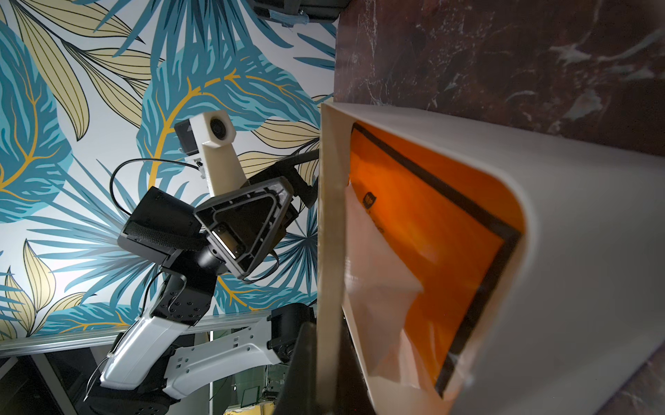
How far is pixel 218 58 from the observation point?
523mm

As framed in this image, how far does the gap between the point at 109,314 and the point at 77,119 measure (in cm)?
51.9

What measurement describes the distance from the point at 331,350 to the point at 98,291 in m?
0.887

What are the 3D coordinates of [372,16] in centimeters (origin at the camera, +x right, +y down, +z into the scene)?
(6.4, -24.1, 32.1)

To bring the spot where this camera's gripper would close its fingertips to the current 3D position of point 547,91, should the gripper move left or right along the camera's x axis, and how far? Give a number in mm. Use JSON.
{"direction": "right", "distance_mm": 115}

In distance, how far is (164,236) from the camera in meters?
0.247

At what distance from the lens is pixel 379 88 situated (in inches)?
12.33

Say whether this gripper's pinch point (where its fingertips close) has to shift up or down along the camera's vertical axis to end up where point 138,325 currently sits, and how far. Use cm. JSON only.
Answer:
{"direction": "down", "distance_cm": 10.2}

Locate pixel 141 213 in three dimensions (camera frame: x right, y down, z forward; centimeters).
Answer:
(-18.6, 0.9, 23.5)

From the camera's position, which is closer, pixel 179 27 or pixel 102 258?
pixel 179 27

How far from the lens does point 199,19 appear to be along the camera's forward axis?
1.619 feet

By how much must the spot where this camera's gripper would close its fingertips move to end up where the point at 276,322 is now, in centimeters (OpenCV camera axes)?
(-9.1, 15.0, 32.8)

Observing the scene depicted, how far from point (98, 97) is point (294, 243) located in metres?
0.562

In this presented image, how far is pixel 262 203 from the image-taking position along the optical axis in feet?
0.628

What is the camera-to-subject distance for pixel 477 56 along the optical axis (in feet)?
0.533

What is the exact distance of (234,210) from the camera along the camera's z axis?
19.1 centimetres

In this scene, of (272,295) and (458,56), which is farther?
(272,295)

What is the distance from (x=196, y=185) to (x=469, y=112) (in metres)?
0.621

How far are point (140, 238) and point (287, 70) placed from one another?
472mm

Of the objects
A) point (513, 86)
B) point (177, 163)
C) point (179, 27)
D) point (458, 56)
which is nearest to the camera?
point (513, 86)

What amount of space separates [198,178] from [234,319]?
17.99 inches

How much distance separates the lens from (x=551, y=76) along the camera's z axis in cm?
12.0

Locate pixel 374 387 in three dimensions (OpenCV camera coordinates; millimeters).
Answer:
(23, 83, 114)

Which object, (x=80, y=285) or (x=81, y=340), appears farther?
(x=81, y=340)

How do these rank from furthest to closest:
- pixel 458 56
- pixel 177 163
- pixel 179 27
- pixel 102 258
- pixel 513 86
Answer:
pixel 102 258 → pixel 177 163 → pixel 179 27 → pixel 458 56 → pixel 513 86

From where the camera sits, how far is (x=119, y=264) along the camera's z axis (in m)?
0.642

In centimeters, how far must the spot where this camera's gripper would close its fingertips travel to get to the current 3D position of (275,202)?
10.1
